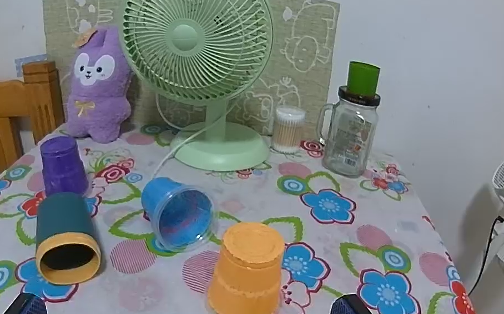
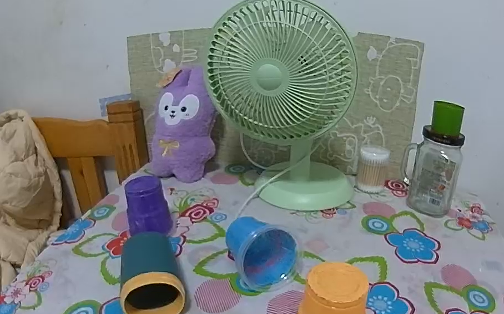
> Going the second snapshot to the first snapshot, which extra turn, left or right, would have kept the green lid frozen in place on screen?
left
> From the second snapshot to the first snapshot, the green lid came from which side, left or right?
right
